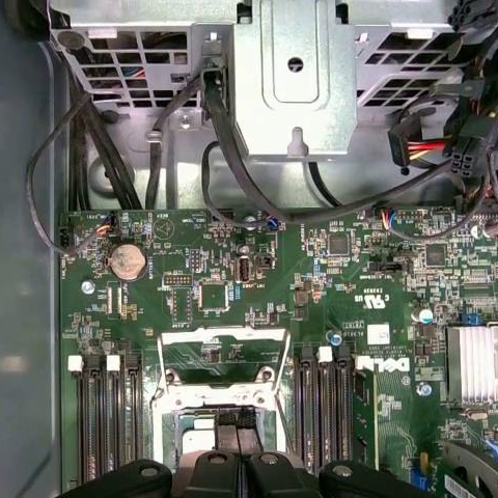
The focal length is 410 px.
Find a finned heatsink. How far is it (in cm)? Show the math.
Location: (490, 358)
Opposite edges: (491, 327), (491, 402)
Span in the image = 402 - 327 = 75 px
Actual span ≈ 4.2 cm
Distance = focal length · actual span / span in the image = 410 · 4.2 / 75 = 23.0 cm
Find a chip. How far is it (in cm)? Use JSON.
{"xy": [338, 241], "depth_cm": 24.1}
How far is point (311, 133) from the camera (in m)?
0.160
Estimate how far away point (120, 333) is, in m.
0.237
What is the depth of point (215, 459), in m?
0.106
